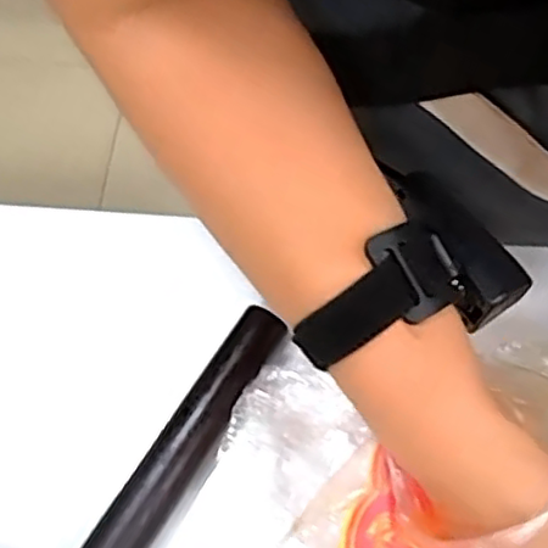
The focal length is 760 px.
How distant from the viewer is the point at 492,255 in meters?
0.317

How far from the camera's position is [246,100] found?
0.273 meters

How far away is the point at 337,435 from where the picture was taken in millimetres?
378

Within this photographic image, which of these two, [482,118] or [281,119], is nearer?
[281,119]

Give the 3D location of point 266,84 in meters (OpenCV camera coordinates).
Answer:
(-0.002, -0.067, 0.275)

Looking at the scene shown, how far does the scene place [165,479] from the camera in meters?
0.366

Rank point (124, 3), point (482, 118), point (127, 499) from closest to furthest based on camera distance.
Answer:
1. point (124, 3)
2. point (482, 118)
3. point (127, 499)

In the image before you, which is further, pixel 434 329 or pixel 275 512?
pixel 275 512

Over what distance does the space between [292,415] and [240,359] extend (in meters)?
0.039

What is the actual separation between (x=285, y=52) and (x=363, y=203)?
0.198ft

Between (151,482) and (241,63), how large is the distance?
20.2cm

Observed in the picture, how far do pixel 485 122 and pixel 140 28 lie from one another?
146 mm

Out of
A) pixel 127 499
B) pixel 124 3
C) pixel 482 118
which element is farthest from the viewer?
pixel 127 499

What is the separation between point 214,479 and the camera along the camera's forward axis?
1.231 ft

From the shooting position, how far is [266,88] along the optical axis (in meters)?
0.275

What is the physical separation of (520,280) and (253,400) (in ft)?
0.452

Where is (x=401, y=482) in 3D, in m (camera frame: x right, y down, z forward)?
(0.053, 0.087, 0.304)

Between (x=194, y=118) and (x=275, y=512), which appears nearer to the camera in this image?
(x=194, y=118)

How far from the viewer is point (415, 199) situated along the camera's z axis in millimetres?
319

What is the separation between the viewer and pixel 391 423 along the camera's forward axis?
10.88 inches

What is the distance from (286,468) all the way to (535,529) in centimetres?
15.1

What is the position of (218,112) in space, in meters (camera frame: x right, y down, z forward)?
(-0.018, -0.055, 0.270)

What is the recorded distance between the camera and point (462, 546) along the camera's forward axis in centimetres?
27.7
